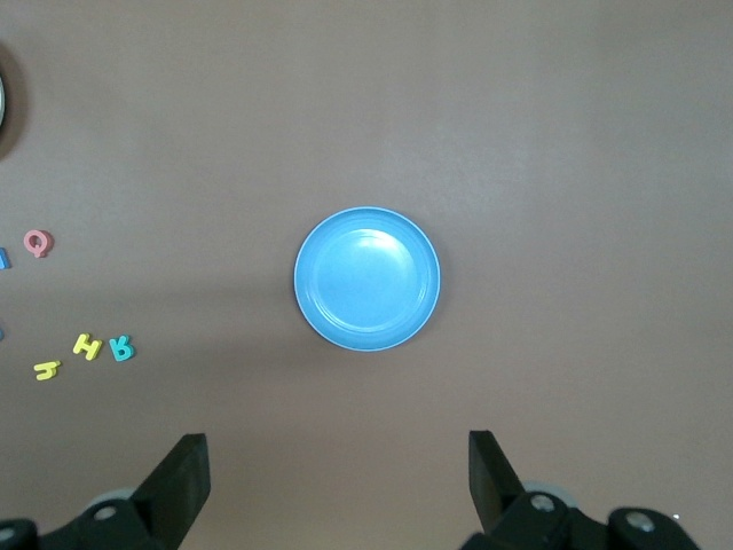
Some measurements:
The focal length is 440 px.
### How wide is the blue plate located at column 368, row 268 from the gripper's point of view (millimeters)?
approximately 196 mm

